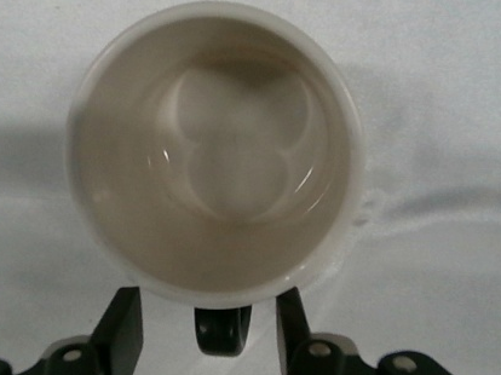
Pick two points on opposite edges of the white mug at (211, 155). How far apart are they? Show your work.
Physical span: about 12.9 cm
Edge pixels: (81, 208), (351, 100)
Span in the image = sqrt((351 - 81)^2 + (208 - 100)^2) = 291 px
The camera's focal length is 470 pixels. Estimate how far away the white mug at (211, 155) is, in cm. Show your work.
Distance from the camera = focal length * physical span / span in the image = 470 * 12.9 / 291 = 20.8 cm
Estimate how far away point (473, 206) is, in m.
0.22
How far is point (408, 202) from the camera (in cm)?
22.1
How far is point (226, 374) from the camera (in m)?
0.24
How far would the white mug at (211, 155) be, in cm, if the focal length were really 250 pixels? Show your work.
Distance from the camera = focal length * physical span / span in the image = 250 * 12.9 / 291 = 11.1 cm
